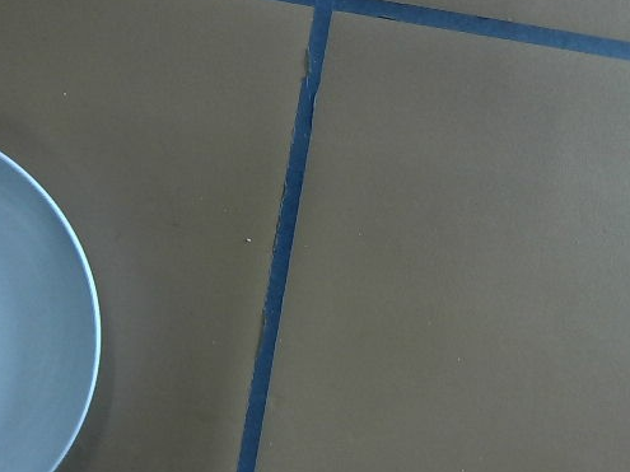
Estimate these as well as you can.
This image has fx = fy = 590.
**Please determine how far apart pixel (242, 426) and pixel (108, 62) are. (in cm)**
about 21.8 centimeters

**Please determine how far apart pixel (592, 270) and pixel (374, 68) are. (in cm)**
about 16.9 centimeters

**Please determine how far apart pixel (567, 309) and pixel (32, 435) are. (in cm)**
about 30.4 centimeters

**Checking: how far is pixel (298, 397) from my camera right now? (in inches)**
about 13.2 inches

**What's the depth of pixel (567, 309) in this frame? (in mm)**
about 332 millimeters

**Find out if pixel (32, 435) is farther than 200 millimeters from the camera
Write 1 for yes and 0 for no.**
1

